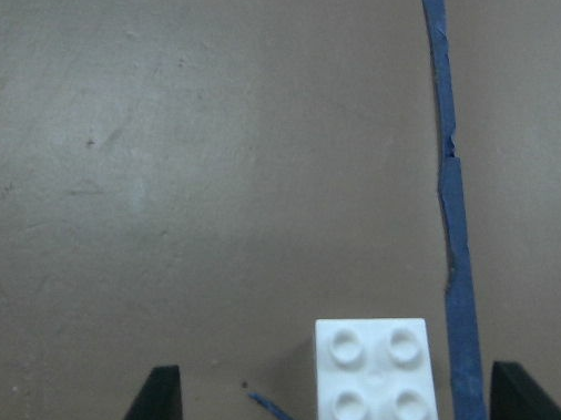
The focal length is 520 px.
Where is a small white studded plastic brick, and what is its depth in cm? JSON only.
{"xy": [375, 377], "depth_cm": 13.9}
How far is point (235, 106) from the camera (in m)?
0.200
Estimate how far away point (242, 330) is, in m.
0.166
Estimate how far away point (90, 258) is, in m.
0.174
